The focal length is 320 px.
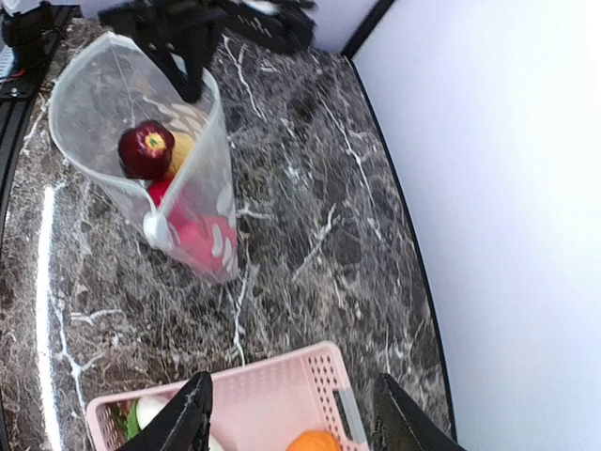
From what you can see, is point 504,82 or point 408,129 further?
point 408,129

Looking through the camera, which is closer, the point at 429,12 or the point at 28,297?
the point at 28,297

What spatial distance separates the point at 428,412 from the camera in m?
0.477

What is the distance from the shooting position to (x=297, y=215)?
0.522 m

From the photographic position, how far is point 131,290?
37.5cm

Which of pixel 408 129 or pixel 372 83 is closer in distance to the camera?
pixel 408 129

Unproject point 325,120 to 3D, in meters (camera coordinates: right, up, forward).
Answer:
(0.070, 0.219, 0.643)

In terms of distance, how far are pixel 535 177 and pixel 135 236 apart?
61.1 centimetres

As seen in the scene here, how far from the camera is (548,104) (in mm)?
374

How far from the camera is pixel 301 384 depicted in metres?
0.414

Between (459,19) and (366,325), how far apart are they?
62.7cm

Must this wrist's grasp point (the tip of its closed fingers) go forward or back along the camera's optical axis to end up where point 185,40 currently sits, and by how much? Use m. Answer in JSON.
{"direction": "forward", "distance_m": 0.094}

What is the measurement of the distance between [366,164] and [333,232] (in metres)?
0.189

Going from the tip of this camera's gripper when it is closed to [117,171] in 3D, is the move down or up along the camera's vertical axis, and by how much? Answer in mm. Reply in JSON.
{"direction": "up", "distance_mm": 115}

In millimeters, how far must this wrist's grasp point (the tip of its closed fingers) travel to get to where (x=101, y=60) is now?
314

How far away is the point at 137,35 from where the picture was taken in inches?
7.45

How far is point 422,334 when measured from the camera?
1.753ft

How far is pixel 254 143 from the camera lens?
1.786ft

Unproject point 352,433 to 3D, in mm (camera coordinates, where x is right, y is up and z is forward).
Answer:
(76, -260, 342)

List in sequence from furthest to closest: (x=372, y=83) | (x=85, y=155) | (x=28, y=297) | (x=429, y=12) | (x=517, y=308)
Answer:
(x=372, y=83) > (x=429, y=12) > (x=517, y=308) > (x=28, y=297) > (x=85, y=155)

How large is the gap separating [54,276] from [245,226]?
0.934 ft

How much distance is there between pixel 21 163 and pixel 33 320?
23.5 centimetres

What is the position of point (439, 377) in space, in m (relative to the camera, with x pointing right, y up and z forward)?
(0.275, -0.282, 0.513)

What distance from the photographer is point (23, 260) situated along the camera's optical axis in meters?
0.321

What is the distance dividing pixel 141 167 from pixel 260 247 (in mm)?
215

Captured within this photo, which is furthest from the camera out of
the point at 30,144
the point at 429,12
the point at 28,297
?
the point at 429,12

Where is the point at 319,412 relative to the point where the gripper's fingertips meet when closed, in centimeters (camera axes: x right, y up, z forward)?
(3.9, -21.1, 30.7)
